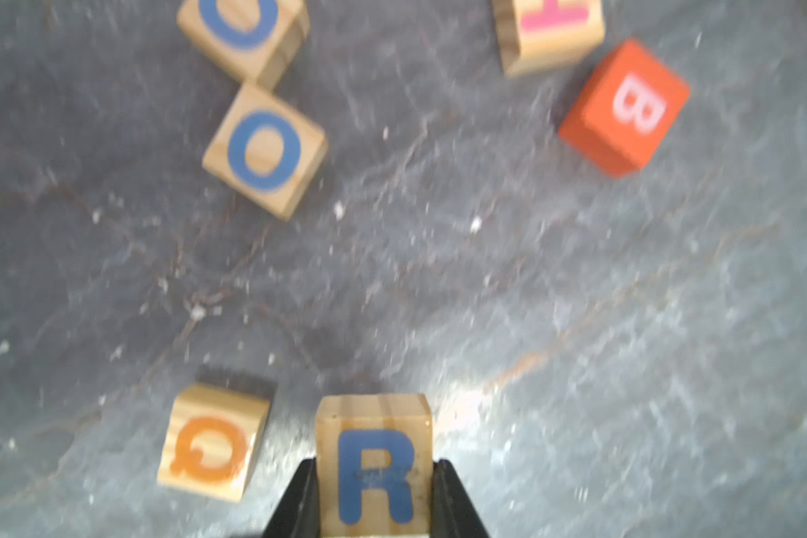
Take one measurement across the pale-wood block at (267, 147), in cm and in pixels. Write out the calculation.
Real size ≈ 3.1 cm
Edge pixels: (240, 191), (293, 109)
Size in the image = sqrt((293 - 240)^2 + (191 - 109)^2) = 98 px
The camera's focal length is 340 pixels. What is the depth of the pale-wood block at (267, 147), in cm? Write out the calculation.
Depth = focal length * real size / size in the image = 340 * 3.1 / 98 = 10.8 cm
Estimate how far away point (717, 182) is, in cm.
13.4
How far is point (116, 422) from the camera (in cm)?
12.8
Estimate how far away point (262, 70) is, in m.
0.11
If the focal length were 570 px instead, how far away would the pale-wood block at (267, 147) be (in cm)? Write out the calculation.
Depth = focal length * real size / size in the image = 570 * 3.1 / 98 = 18.0 cm
